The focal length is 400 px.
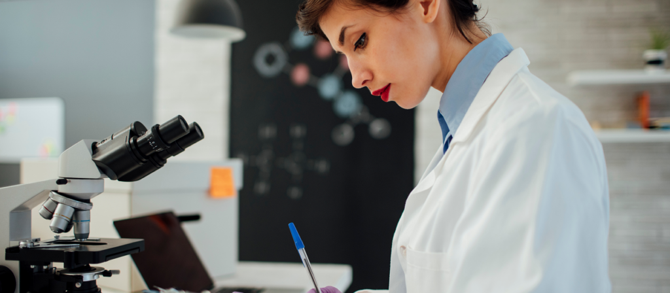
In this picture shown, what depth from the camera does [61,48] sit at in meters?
3.20

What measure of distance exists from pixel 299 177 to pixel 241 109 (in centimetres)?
61

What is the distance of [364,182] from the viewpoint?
262 centimetres

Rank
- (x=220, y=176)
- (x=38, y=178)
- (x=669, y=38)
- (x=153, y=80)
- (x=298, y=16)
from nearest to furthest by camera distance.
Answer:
(x=298, y=16)
(x=38, y=178)
(x=220, y=176)
(x=669, y=38)
(x=153, y=80)

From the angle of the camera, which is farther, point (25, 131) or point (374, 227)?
point (25, 131)

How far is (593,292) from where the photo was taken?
504 millimetres

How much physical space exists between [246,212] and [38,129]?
74.3 inches

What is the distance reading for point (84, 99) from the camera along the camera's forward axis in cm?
312

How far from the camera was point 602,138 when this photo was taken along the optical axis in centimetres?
225

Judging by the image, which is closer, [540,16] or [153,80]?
[540,16]

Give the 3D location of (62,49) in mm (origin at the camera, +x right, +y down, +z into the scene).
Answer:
(-2152, -767, 3193)

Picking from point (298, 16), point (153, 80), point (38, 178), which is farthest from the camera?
point (153, 80)

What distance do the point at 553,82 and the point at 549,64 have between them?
12 centimetres

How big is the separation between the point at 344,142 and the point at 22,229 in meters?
1.99

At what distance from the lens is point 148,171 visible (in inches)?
29.5

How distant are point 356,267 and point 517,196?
2228mm

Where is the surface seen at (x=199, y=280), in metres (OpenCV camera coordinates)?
(-0.39, 0.39, 1.17)

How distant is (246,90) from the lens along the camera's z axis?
2.75m

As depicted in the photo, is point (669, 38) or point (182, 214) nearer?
point (182, 214)

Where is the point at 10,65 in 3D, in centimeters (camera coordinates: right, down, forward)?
(-265, -66, 330)

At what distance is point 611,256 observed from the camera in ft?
7.95

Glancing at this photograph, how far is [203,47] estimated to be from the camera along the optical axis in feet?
9.27

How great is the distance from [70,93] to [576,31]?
3632 millimetres
